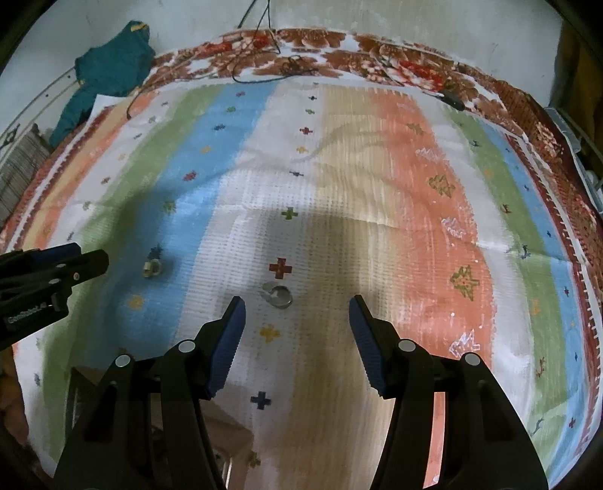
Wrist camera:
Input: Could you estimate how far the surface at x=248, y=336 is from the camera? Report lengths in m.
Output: 0.176
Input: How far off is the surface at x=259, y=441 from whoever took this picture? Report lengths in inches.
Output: 5.2
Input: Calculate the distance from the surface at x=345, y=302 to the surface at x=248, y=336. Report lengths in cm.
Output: 8.6
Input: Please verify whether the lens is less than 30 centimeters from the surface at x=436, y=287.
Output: Yep
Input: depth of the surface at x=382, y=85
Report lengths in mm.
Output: 430
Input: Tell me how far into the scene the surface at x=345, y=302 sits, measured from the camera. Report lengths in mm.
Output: 190
